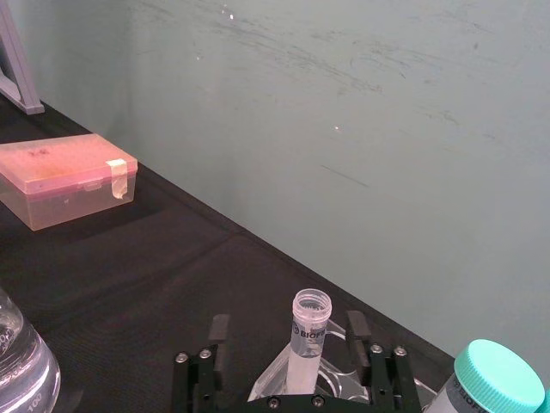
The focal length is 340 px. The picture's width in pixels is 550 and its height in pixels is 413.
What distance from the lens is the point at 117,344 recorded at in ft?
0.840

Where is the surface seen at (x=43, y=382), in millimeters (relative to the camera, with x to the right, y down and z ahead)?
(-127, 97, 185)

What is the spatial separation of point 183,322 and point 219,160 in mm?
614

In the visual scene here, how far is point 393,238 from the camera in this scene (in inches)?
27.01

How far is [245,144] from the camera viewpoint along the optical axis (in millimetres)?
799

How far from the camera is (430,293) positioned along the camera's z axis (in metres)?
0.685

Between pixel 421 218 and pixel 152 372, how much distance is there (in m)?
0.552

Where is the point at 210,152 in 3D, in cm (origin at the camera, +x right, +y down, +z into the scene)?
(-16.2, -13.9, 86.5)

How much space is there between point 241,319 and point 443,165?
46.9 cm

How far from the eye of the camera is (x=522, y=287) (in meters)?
0.588

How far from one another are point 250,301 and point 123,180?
7.65 inches

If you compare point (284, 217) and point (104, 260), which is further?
point (284, 217)

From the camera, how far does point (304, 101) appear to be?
68.7 cm

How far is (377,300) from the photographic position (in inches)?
29.88

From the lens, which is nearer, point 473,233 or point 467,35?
point 467,35

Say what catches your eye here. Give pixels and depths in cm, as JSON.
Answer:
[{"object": "test tube", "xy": [309, 336], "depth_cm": 15.5}]

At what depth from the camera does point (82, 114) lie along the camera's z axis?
1112mm

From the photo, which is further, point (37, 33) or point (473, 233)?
point (37, 33)
